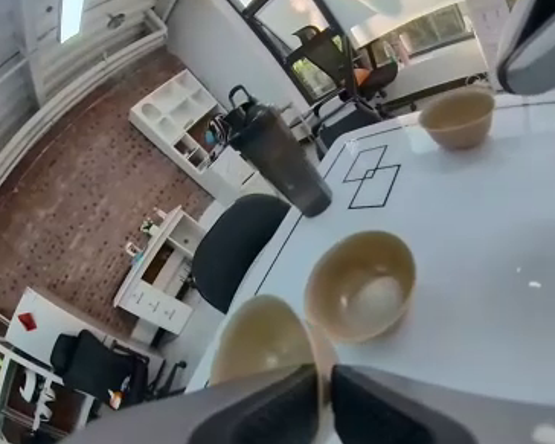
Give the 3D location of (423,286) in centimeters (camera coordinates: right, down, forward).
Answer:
(14.4, 6.3, 19.5)

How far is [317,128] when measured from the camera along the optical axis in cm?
145.2

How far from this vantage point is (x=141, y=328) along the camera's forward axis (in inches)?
99.31

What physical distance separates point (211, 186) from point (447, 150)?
120.10 inches

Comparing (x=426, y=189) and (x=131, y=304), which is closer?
(x=426, y=189)

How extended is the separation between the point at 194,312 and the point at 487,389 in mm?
2705

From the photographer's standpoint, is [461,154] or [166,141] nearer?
[461,154]

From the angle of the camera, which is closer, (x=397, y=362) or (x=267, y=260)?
(x=397, y=362)

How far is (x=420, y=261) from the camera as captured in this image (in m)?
0.21

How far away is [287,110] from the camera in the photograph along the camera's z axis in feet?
9.84

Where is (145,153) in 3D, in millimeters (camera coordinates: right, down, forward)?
(-1704, -896, 2863)

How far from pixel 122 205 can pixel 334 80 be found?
2695 millimetres

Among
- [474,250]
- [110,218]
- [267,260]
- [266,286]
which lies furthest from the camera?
[110,218]

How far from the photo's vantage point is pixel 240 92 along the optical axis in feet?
10.47

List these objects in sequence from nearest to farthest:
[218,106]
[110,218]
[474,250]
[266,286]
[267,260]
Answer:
1. [474,250]
2. [266,286]
3. [267,260]
4. [110,218]
5. [218,106]

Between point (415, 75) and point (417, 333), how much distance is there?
9.097 ft

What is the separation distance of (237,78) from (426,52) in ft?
7.86

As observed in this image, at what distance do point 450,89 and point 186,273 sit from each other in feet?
12.29

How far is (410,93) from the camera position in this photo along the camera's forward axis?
84.46 inches

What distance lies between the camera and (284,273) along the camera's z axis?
0.37 meters

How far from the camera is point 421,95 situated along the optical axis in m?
2.08

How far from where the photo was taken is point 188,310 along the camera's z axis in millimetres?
2458

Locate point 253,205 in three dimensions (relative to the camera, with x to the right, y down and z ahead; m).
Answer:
(-0.085, -0.060, 0.839)
